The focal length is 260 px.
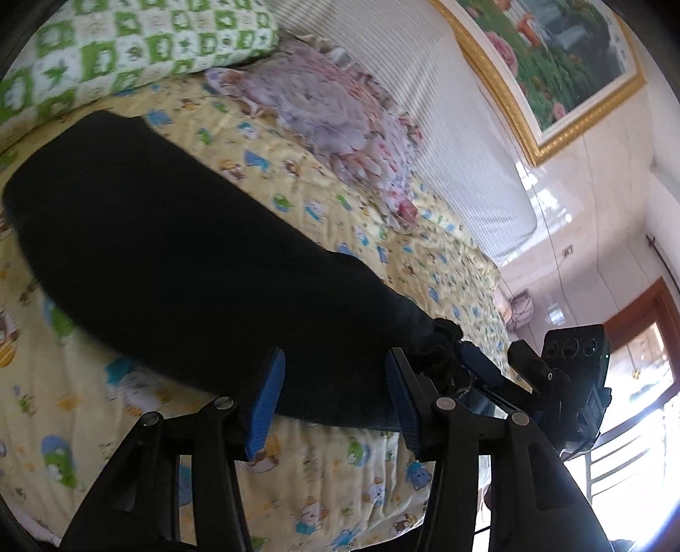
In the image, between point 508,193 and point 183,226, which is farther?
point 508,193

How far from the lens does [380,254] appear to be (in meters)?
0.39

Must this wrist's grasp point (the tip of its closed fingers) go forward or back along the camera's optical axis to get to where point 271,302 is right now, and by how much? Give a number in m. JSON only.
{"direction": "forward", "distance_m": 0.026}

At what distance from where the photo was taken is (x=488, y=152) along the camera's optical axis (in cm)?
61.0

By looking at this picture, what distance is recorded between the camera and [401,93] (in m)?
0.47

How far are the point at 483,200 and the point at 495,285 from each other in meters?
0.32

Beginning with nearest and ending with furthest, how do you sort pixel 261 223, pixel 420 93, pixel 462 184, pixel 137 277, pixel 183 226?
pixel 137 277, pixel 183 226, pixel 261 223, pixel 420 93, pixel 462 184

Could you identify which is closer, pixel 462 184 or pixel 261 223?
pixel 261 223

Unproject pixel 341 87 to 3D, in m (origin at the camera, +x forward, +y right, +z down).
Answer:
(0.370, 0.012, -0.353)

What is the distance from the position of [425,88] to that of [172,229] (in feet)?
2.03

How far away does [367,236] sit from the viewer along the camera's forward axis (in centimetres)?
37.1

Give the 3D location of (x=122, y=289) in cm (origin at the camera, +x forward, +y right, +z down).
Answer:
(9.0, -9.6, 0.2)

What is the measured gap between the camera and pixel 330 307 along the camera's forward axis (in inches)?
7.59

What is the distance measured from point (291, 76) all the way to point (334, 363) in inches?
16.68

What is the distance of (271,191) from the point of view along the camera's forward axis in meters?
0.26

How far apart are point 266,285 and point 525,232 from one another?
1103 millimetres

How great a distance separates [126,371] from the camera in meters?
0.09

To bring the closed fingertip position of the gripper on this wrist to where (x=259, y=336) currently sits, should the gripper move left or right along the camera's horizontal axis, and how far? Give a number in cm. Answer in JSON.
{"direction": "left", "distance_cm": 4.1}

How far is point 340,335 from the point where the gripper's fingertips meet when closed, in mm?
57

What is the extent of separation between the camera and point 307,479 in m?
0.14

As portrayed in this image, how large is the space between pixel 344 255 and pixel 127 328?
20.0cm

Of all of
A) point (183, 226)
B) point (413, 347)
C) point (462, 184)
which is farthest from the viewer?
point (462, 184)

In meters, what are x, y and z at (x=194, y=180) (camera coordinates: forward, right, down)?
(0.140, -0.089, -0.067)

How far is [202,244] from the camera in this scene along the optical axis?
0.13 m

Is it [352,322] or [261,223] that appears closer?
[261,223]

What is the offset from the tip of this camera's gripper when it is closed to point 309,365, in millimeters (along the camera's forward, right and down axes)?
(27, -15, 16)

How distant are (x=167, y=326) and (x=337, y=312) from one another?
0.400ft
